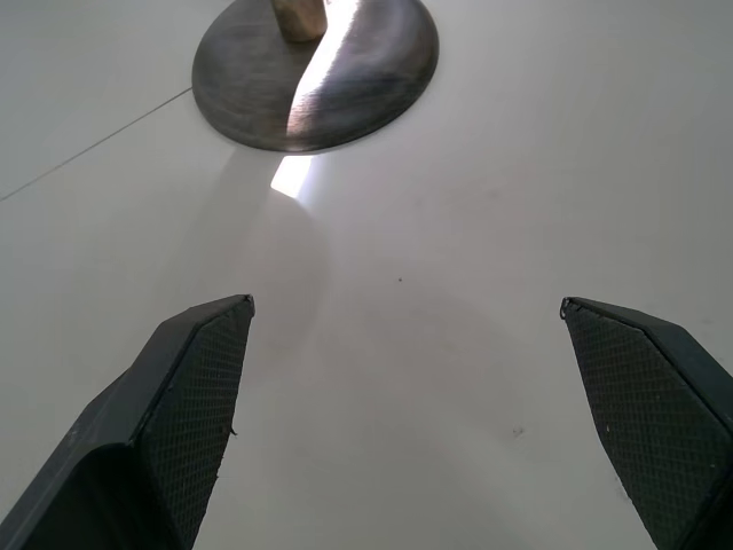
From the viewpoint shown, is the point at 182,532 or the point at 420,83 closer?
the point at 182,532

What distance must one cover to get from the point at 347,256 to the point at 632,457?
0.455 feet

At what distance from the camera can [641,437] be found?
0.074 m

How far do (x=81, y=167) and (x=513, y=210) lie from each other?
0.239 metres

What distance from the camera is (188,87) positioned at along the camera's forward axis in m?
0.274

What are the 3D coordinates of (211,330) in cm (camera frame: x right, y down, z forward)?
(-2.7, 0.9, 7.9)

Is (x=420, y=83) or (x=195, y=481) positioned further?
(x=420, y=83)

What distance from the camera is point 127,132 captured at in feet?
0.870

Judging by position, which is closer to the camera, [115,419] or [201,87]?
[115,419]

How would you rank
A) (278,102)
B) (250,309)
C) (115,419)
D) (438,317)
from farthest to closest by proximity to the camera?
1. (278,102)
2. (438,317)
3. (250,309)
4. (115,419)

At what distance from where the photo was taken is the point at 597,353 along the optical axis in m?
0.089

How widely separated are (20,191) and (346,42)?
0.680ft

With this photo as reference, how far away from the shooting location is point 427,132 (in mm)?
224

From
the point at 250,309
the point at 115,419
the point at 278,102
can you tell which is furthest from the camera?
the point at 278,102

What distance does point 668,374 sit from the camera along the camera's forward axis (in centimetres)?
6.8

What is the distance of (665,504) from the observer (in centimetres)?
6.8

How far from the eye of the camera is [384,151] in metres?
0.223

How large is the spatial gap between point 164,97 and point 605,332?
0.918 feet

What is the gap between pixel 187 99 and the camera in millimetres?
269

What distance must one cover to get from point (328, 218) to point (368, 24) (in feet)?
0.426

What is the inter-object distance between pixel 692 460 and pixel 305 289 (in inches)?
5.88

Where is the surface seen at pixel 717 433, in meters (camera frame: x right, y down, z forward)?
(0.046, 0.021, 0.059)

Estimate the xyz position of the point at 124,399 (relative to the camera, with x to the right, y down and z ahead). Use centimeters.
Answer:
(-3.3, 1.7, 6.1)
